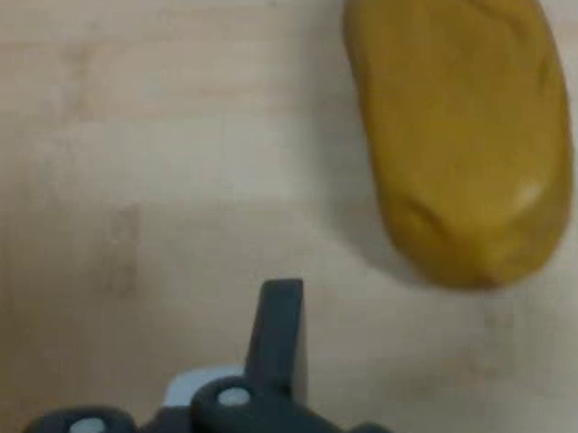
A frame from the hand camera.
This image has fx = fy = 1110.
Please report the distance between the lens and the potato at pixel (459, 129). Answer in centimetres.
About 24.4 centimetres
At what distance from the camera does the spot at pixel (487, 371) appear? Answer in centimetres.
About 28.2 centimetres
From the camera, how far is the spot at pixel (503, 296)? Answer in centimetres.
About 28.6 centimetres
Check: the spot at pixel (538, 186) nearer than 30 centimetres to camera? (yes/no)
Yes
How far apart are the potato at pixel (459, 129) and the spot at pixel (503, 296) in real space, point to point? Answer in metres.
About 0.061 metres
